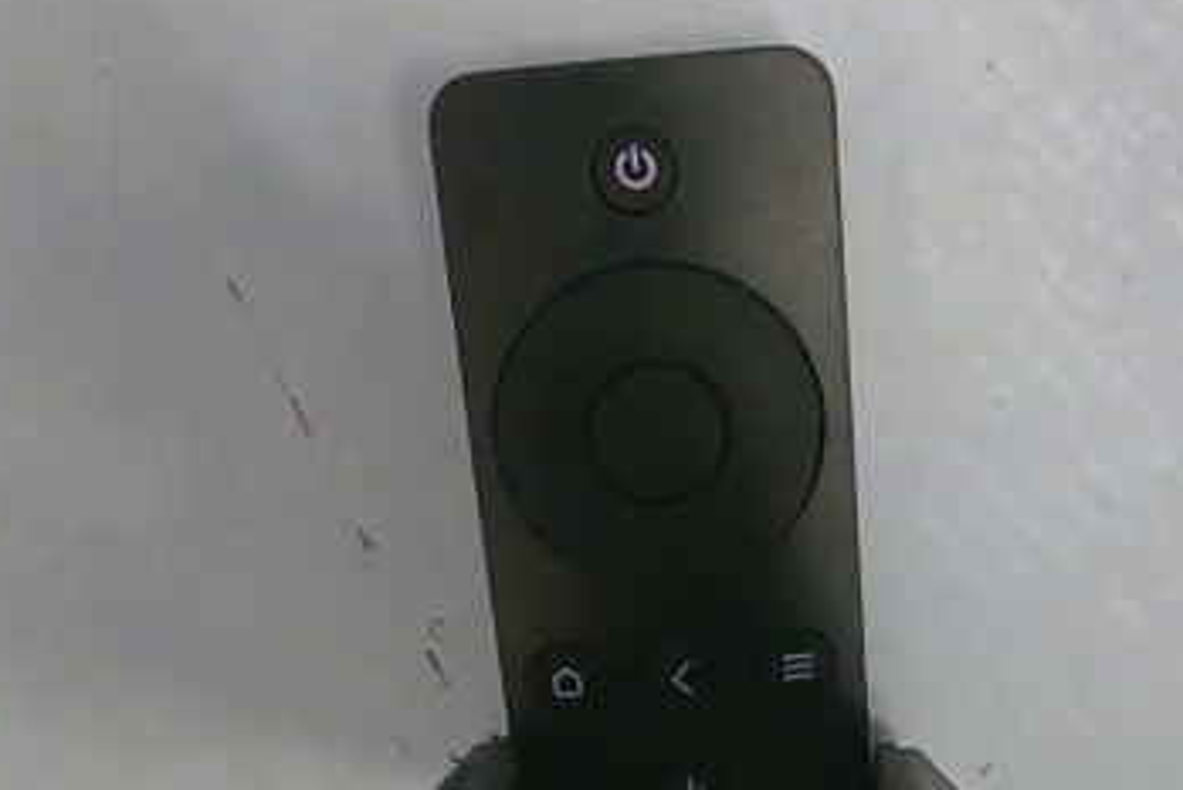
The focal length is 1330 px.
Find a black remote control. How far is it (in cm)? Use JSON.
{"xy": [642, 232], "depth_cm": 12.4}
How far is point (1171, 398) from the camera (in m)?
0.140
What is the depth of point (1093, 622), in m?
0.148
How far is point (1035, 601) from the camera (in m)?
0.147
